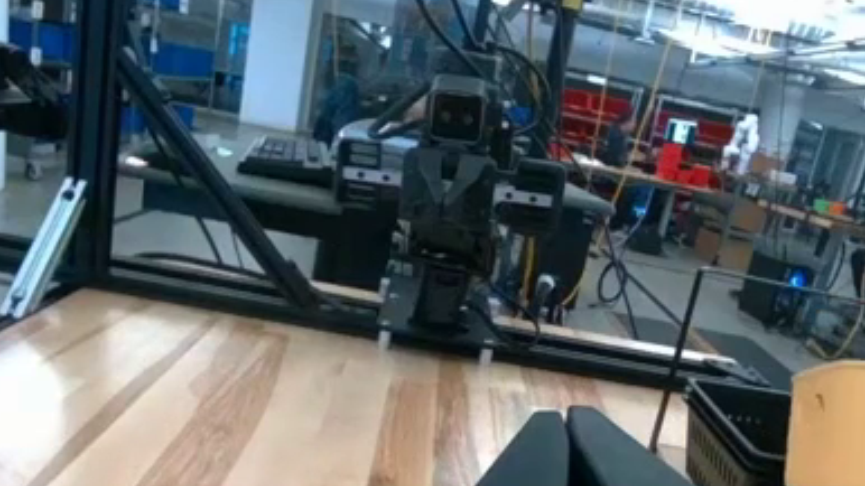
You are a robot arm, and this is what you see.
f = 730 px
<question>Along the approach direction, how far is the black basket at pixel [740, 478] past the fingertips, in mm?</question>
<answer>248</answer>
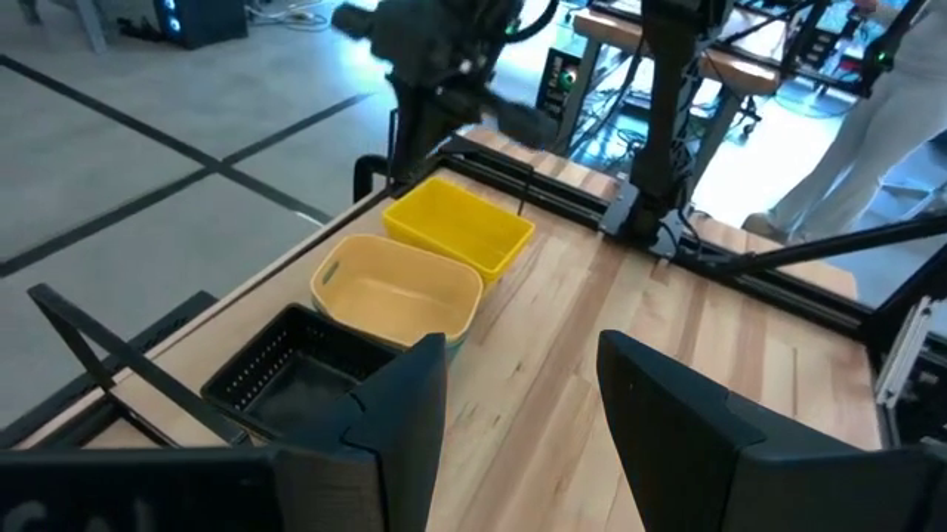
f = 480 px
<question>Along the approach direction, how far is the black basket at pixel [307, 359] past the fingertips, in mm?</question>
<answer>325</answer>
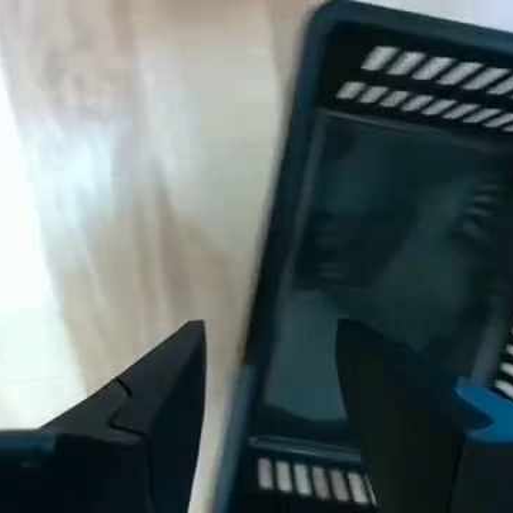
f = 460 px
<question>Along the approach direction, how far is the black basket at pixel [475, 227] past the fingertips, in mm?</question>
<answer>66</answer>
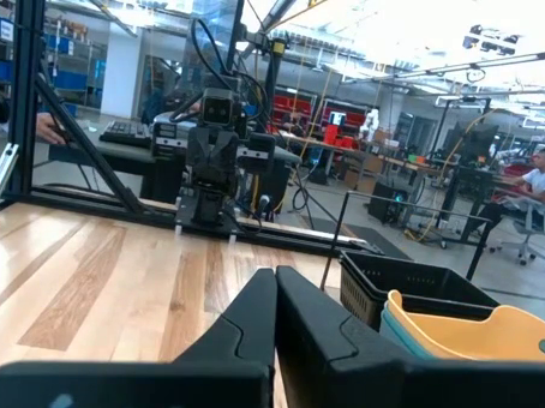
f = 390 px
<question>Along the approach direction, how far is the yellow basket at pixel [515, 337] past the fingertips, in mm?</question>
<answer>203</answer>
